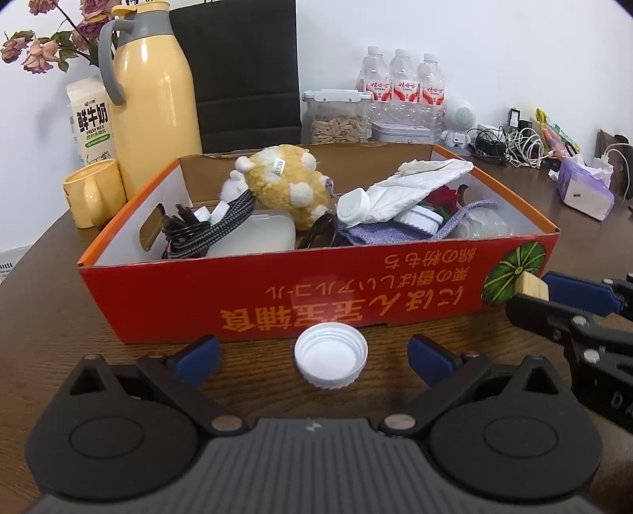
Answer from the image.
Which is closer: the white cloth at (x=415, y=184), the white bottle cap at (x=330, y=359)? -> The white bottle cap
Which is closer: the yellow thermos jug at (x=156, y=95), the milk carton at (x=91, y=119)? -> The yellow thermos jug
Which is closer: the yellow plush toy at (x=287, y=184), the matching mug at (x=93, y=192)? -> The yellow plush toy
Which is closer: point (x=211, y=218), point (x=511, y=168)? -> Point (x=211, y=218)
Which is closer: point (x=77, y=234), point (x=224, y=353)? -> Point (x=224, y=353)
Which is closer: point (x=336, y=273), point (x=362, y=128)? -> Point (x=336, y=273)
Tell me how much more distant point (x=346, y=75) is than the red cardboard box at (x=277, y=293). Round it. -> 15in
